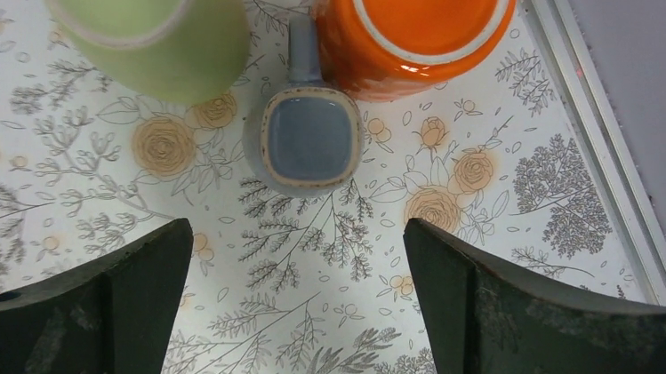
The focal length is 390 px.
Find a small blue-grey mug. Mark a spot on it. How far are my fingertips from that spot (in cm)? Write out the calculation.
Where the fingertips would meet: pixel (297, 227), depth ~ 14.9 cm
Small blue-grey mug: pixel (310, 139), depth ~ 16.1 cm
Ahead = object depth - fingertip depth = 16.1 - 14.9 = 1.2 cm
Right of the fingertips ~ 0.5 cm
Down from the fingertips ~ -3.5 cm
Total distance = sqrt(ahead**2 + right**2 + down**2) = sqrt(1.2**2 + 0.5**2 + (-3.5)**2) = 3.7 cm
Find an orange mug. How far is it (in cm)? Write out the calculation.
Location: (425, 7)
Edge pixels: (318, 31), (505, 31)
Size in the image = 505 - 318 = 187 px
True size ~ 8.5 cm
Depth = focal length * true size / size in the image = 390 * 8.5 / 187 = 17.7 cm
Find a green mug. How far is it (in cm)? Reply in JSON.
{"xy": [146, 16], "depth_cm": 13.9}
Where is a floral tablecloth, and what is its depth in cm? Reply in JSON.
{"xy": [319, 335], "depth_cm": 26.5}
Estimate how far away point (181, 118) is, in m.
0.242
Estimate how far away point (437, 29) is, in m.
0.164
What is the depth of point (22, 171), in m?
0.239
